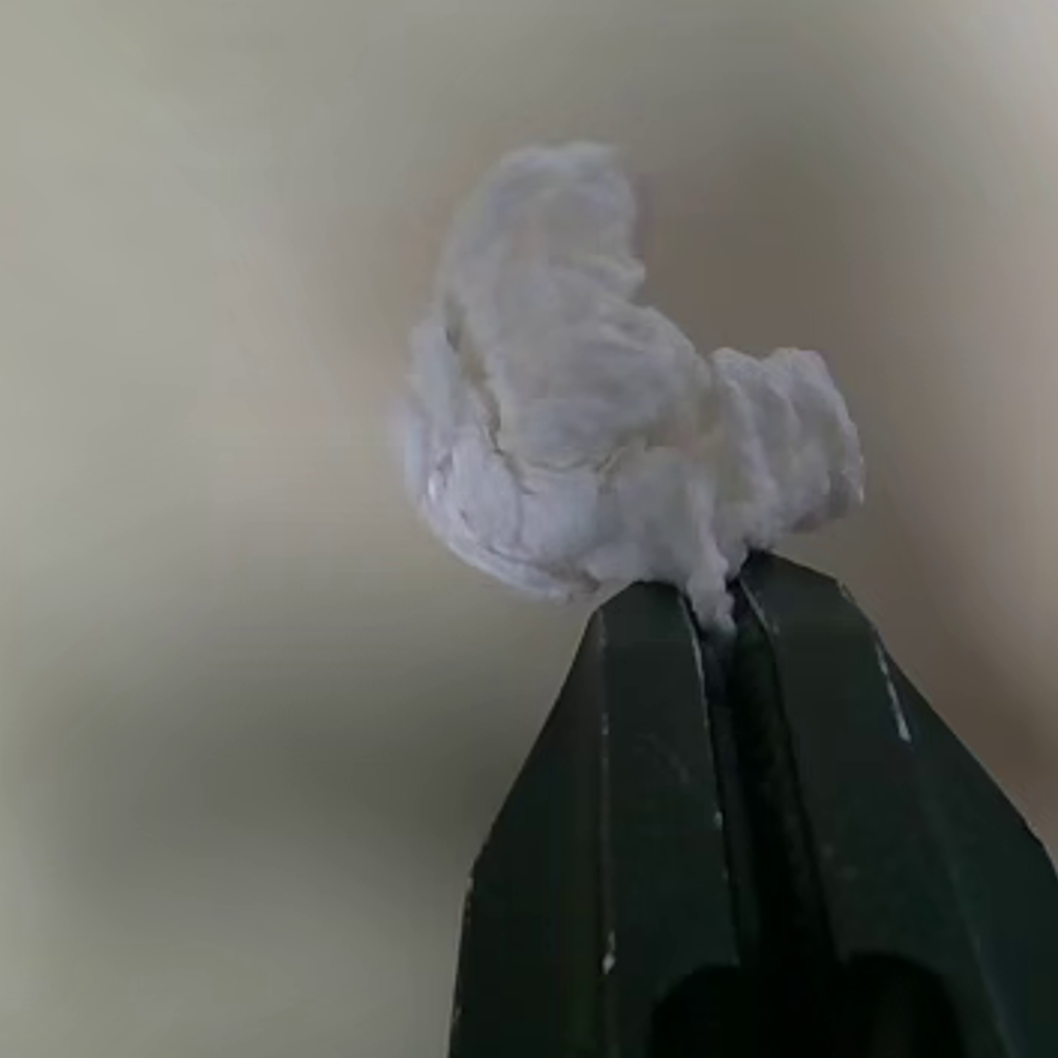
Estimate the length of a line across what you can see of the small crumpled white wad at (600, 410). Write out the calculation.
Physical size ≈ 2.6 cm
Edge pixels: (456, 555), (680, 330)
Size in pixels = √((680 − 456)² + (555 − 330)²) = 317 px
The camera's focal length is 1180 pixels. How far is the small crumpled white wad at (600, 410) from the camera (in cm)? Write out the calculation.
Distance from the camera = focal length × physical size / size in pixels = 1180 × 2.6 / 317 = 9.7 cm
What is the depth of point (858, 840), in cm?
6.1
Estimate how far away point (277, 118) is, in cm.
10.2
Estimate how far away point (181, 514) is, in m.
0.097
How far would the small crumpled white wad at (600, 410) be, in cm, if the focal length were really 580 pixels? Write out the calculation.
Distance from the camera = focal length × physical size / size in pixels = 580 × 2.6 / 317 = 4.8 cm
